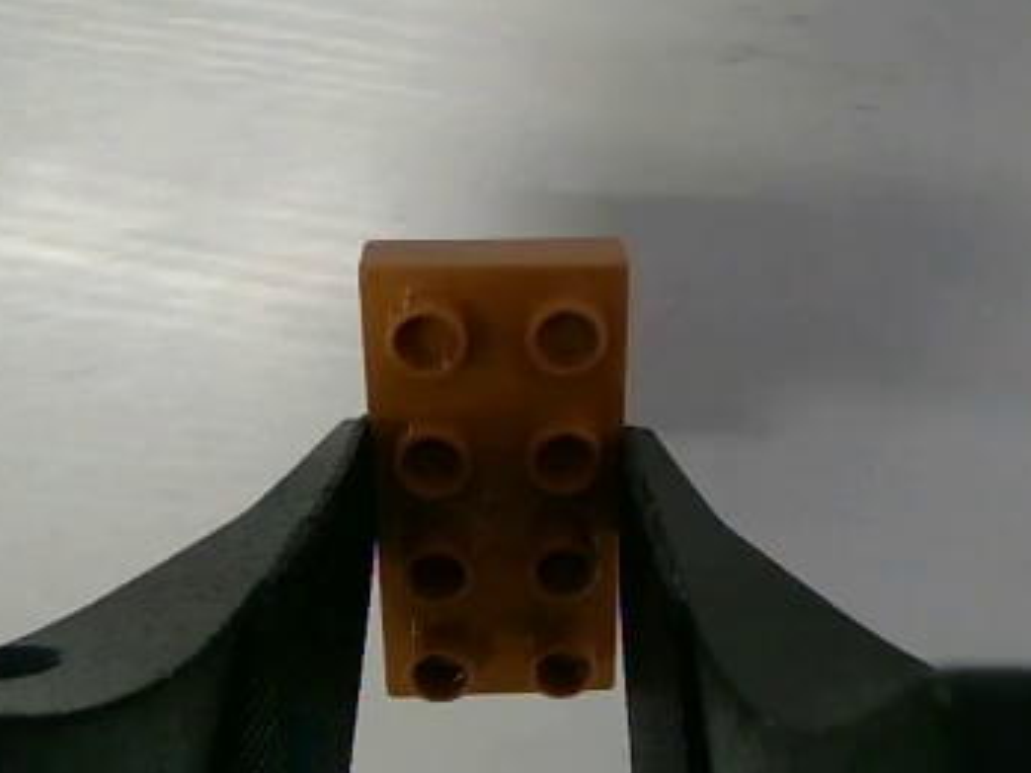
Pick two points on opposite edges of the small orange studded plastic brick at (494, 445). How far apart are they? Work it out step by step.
Real size ≈ 5.7 cm
Edges: (494, 241), (494, 691)
Apparent size = 691 - 241 = 450 px
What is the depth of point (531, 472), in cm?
13.4
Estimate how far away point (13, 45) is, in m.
0.180
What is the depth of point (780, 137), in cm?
18.0
